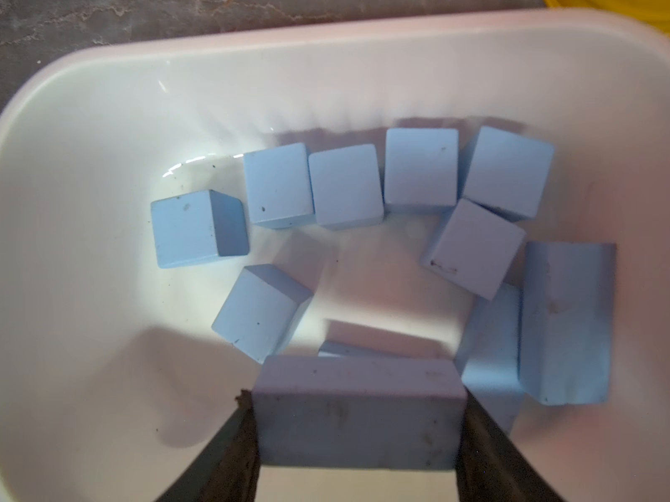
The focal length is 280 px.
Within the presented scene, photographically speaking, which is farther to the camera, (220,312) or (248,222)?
(248,222)

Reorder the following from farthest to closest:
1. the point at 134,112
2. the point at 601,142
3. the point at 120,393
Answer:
the point at 120,393 → the point at 134,112 → the point at 601,142

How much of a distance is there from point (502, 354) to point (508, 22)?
11.8cm

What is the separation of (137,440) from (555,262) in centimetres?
19.6

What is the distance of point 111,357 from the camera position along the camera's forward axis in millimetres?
149

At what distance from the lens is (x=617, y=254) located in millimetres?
101

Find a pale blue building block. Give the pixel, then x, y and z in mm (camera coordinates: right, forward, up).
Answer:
[358,434], at (7, 78, -47)

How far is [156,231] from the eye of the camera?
134mm

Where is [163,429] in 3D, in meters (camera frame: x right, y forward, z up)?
(-0.085, 0.148, -0.083)

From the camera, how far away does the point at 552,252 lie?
0.104 m

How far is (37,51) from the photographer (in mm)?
185

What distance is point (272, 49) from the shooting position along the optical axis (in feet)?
0.300

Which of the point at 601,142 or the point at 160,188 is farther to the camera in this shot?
the point at 160,188

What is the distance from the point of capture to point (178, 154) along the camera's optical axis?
0.155 meters

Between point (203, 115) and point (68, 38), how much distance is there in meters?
0.136

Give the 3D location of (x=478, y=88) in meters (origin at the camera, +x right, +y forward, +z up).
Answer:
(0.054, 0.101, 0.057)

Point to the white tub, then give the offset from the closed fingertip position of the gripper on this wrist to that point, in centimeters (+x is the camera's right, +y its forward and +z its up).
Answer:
(86,131), offset (-11.0, 2.8, 9.5)

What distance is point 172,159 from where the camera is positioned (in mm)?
157

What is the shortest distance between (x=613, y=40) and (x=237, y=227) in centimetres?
15.5
